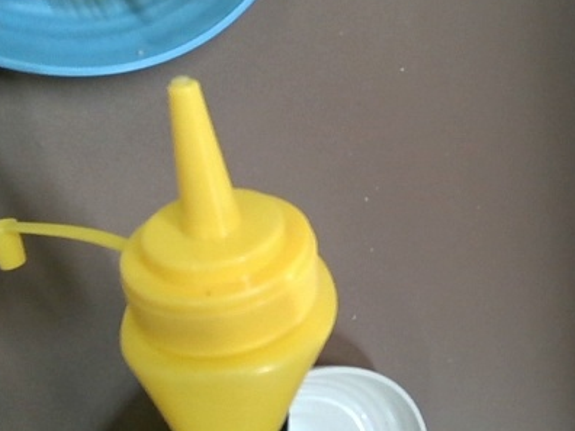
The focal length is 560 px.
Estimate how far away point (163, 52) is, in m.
0.216
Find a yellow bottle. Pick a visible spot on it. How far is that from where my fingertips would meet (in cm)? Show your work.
Where the fingertips would meet: pixel (258, 420), depth: about 16.4 cm
Yellow bottle: pixel (228, 286), depth: about 9.5 cm
Forward = object depth - fingertip depth = 9.5 - 16.4 = -6.9 cm
Right of the fingertips: about 0.0 cm
Down from the fingertips: about -4.8 cm
Total distance = sqrt(forward^2 + right^2 + down^2) = sqrt((-6.9)^2 + 0.0^2 + (-4.8)^2) = 8.4 cm
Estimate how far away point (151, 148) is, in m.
0.247
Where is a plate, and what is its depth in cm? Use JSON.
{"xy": [48, 25], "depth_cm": 21.0}
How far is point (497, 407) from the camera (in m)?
0.428
